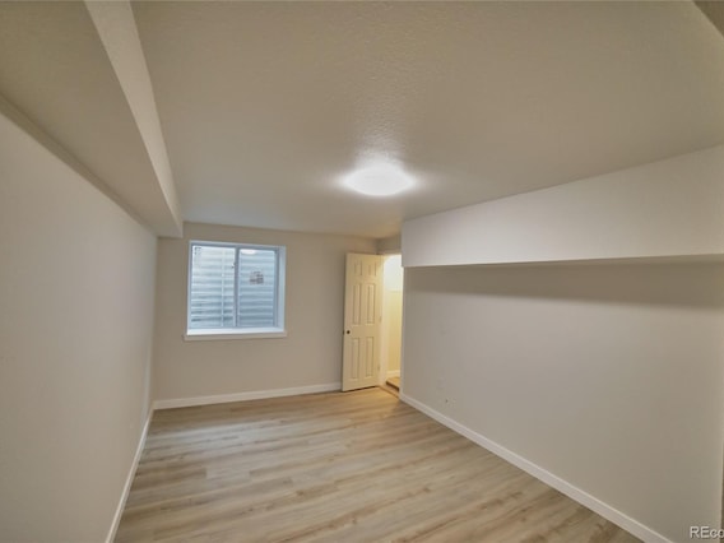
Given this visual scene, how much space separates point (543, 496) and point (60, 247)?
131 inches

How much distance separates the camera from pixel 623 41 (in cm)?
89

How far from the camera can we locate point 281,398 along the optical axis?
172 inches

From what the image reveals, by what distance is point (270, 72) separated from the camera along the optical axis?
3.53 ft

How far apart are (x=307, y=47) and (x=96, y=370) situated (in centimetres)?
174

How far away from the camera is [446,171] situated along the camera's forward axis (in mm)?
2003

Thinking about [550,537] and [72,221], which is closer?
[72,221]

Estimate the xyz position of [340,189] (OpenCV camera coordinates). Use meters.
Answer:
(-0.15, -0.61, 2.39)

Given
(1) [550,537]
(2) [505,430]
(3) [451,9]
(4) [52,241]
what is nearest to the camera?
(3) [451,9]

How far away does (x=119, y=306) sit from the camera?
78.6 inches

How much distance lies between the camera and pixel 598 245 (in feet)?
6.62

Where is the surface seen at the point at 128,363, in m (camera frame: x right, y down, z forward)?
(-1.66, 0.66, 2.30)

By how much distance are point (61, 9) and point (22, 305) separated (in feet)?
2.73

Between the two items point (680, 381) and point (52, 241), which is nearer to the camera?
point (52, 241)

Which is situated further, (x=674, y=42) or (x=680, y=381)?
(x=680, y=381)

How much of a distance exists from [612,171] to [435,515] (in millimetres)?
2517

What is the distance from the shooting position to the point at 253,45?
3.11ft

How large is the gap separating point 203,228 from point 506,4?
406 centimetres

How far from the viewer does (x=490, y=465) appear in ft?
9.36

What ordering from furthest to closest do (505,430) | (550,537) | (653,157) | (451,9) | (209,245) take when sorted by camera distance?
1. (209,245)
2. (505,430)
3. (550,537)
4. (653,157)
5. (451,9)

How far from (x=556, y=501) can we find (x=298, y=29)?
3257 millimetres

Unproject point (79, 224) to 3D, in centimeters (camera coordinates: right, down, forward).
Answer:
(-117, -19, 134)

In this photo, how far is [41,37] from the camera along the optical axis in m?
0.61
